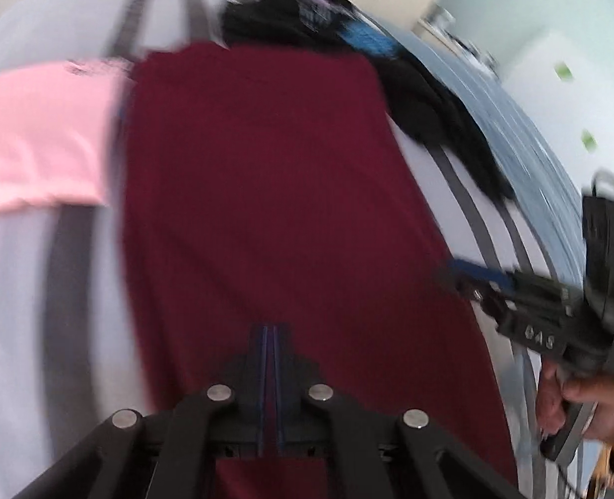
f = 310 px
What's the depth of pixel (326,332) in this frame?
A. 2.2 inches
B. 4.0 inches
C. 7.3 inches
C. 7.3 inches
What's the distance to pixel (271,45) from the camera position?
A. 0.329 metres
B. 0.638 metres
A. 0.329 metres
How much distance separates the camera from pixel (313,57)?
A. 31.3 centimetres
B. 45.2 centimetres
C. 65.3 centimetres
A. 31.3 centimetres
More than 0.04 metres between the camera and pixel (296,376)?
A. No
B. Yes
B. Yes
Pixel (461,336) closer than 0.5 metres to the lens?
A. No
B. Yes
B. Yes
